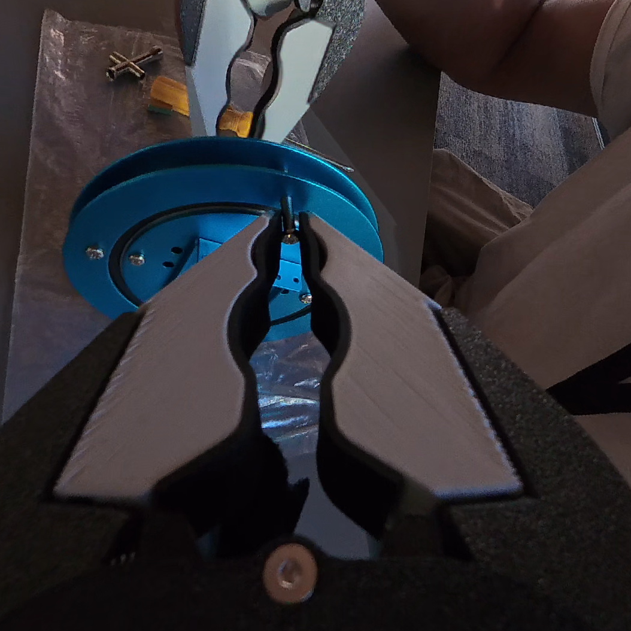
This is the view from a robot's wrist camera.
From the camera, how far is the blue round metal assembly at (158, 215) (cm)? Looks like 14.7 cm.
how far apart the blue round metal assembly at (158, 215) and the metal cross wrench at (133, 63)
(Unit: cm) Close to 22.0 cm.
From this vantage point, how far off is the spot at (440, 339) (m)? It's roughly 0.090 m from the lens.
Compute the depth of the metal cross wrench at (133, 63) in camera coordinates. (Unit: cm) Approximately 30.1 cm.
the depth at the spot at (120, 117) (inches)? I'd estimate 11.1 in.
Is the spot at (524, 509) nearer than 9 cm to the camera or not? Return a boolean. True
